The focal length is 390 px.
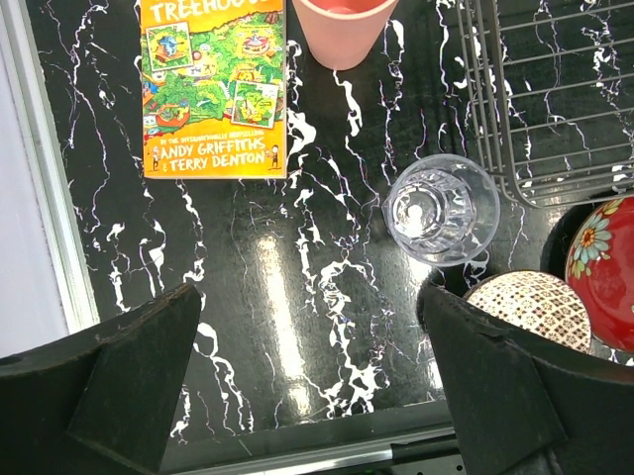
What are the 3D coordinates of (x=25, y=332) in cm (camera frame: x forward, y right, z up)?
(37.2, -28.6, -8.9)

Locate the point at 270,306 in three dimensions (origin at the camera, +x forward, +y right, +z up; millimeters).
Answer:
(385, -47, -65)

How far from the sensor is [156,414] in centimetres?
10.8

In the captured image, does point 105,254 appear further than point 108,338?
Yes

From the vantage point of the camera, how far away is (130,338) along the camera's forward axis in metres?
0.09

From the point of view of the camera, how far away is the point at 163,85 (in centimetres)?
34.8

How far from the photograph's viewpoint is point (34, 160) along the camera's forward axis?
0.38 meters

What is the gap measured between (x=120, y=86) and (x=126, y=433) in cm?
37.2

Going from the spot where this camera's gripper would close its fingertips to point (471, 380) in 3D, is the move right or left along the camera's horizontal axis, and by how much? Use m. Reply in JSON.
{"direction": "right", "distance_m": 0.044}

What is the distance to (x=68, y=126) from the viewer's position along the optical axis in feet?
1.23

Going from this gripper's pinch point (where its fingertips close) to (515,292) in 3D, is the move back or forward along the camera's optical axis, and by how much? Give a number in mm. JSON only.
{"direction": "forward", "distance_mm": 166}

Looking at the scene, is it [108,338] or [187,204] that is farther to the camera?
[187,204]

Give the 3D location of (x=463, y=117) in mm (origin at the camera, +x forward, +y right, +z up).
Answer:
(369, 139, 119)

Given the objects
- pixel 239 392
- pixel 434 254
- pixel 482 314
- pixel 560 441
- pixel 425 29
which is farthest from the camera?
pixel 239 392

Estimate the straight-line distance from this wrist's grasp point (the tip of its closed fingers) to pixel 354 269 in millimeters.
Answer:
235

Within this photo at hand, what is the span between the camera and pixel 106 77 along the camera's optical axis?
371mm

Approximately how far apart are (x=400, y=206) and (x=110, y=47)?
0.32 meters

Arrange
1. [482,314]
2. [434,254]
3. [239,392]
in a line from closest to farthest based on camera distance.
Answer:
[482,314], [434,254], [239,392]

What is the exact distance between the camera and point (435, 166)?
310 mm

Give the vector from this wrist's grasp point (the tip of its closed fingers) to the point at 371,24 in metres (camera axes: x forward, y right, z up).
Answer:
(0.112, 0.038, 0.167)

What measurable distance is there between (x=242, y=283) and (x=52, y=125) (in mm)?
243

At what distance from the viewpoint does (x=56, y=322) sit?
0.39 metres

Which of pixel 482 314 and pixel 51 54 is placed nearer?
pixel 482 314

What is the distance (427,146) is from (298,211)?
13.9 centimetres

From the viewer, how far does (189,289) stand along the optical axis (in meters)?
0.14

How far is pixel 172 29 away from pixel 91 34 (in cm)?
9.1

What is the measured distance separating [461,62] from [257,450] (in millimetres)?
444
